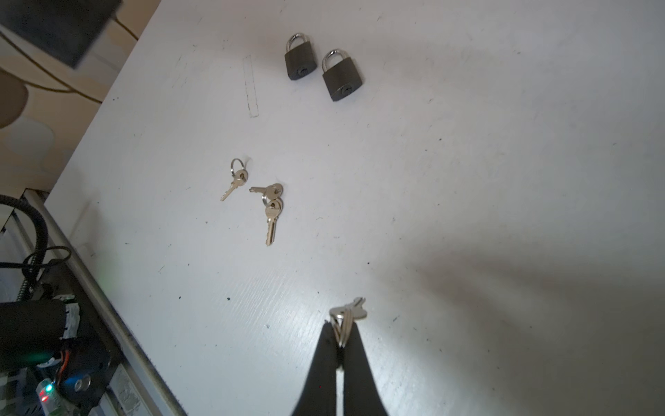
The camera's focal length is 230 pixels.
**Question:** Am I right that pixel [462, 223] is closer to the camera than pixel [148, 240], or not? Write 1 for yes and 0 for no.
**Answer:** 1

**Question:** From where the camera is, is pixel [380, 103] the more distant one compared to pixel [97, 218]? Write 1 for yes and 0 for no.
**Answer:** 0

**Question:** Please tell me the depth of pixel [436, 263] as seen from the camera.
**Answer:** 6.5 in

**Question:** Estimate depth: pixel [567, 374].
**Answer:** 5.1 in

**Question:** dist pixel [380, 103] to pixel [148, 240]?
**Answer:** 11.9 in

**Question:** How far away from the viewer does pixel [88, 203] sit?
**Answer:** 13.4 in

**Question:** Please determine how far apart pixel [97, 218] and pixel [88, 203] are.
**Answer:** 1.5 in

